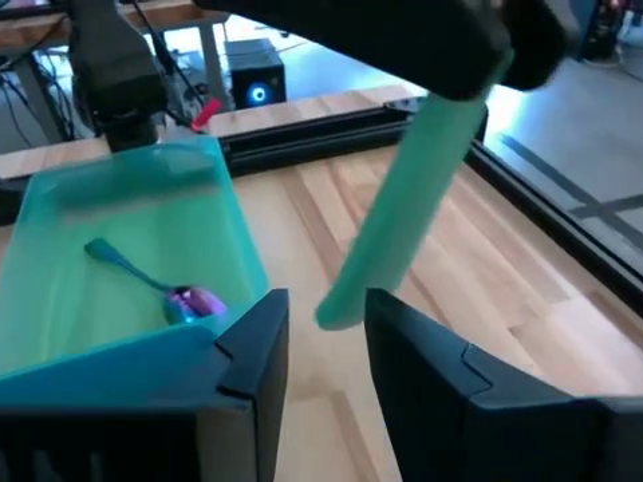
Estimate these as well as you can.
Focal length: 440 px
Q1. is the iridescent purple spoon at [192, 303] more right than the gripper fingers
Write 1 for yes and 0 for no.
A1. 0

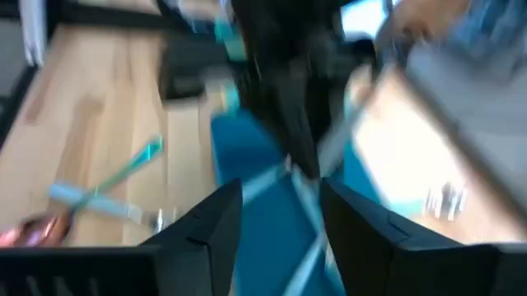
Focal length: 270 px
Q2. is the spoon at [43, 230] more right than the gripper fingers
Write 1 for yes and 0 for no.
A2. 0

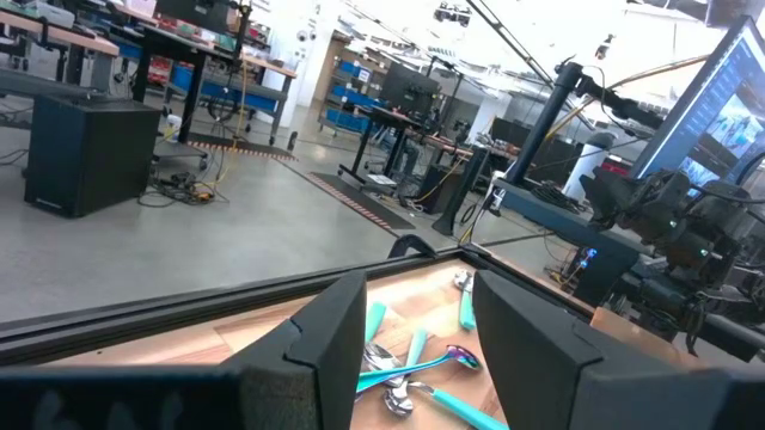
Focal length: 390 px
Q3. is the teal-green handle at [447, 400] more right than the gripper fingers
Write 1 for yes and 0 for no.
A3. 1

